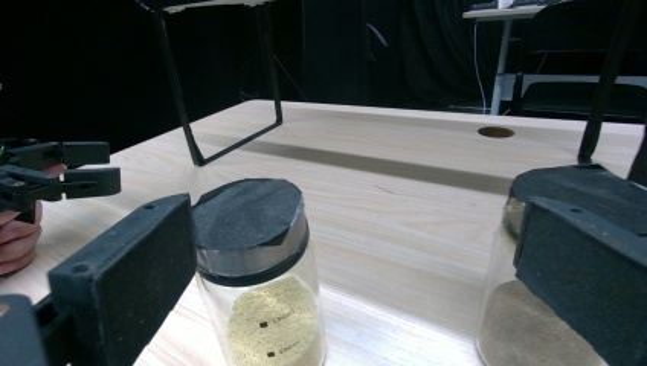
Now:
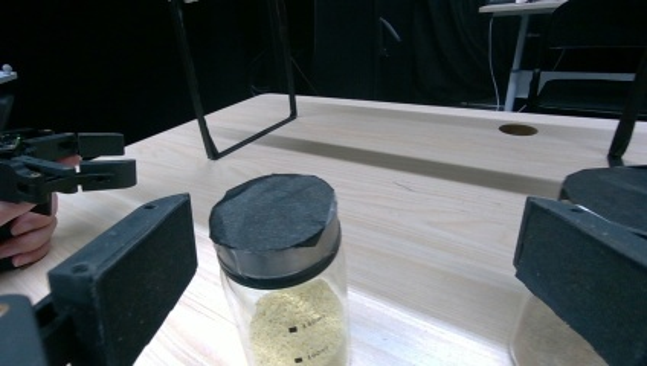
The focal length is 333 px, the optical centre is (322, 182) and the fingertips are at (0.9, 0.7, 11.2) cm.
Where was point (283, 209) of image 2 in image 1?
[253, 211]
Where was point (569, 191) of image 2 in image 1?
[516, 189]
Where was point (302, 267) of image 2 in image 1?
[270, 265]
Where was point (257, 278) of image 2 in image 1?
[227, 276]
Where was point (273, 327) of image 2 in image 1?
[250, 325]
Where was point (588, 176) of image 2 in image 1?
[535, 175]
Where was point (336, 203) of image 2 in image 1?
[303, 205]
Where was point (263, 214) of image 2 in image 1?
[233, 216]
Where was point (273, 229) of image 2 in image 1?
[242, 230]
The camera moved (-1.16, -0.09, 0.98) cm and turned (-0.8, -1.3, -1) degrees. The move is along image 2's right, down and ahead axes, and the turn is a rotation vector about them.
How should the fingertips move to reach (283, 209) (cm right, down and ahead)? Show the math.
Match in image 1: (253, 211)
Lens distortion: small
Corrected for the turn = (253, 211) rotated by (0.8, 1.3, 1) degrees = (260, 205)
Shift in x = 260 - 283 = -23 px
Pixels from centre = 260 - 322 = -62 px
Depth = (focal length * move right - pixels from centre * move ahead) / shift = (333 * (-1.16) - (-62) * 0.98) / (-23) = (-386.28 - (-60.76)) / (-23) = -325.52 / (-23) = 14.2 cm
Right of the camera = (x - centre x) * depth / focal length = (283 - 322) * 14.2 / 333 = -1.7 cm
Down from the camera = (y - centre y) * depth / focal length = (209 - 182) * 14.2 / 333 = 1.2 cm
Offset = (right, down, depth) - fingertips = (-1.7, 1.2, 14.2) - (0.9, 0.7, 11.2) = (-2.6, 0.5, 3.0) cm
Between the fingers? no
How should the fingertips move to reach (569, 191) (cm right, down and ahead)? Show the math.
Match in image 1: (516, 189)
Lens distortion: small
Corrected for the turn = (516, 189) rotated by (0.8, 1.3, 1) degrees = (526, 188)
Shift in x = 526 - 569 = -43 px
Pixels from centre = 526 - 322 = 204 px
Depth = (focal length * move right - pixels from centre * move ahead) / shift = (333 * (-1.16) - 204 * 0.98) / (-43) = (-386.28 - 199.92) / (-43) = -586.2 / (-43) = 13.6 cm
Right of the camera = (x - centre x) * depth / focal length = (569 - 322) * 13.6 / 333 = 10.1 cm
Down from the camera = (y - centre y) * depth / focal length = (191 - 182) * 13.6 / 333 = 0.4 cm
Offset = (right, down, depth) - fingertips = (10.1, 0.4, 13.6) - (0.9, 0.7, 11.2) = (9.2, -0.3, 2.4) cm
Between the fingers? no
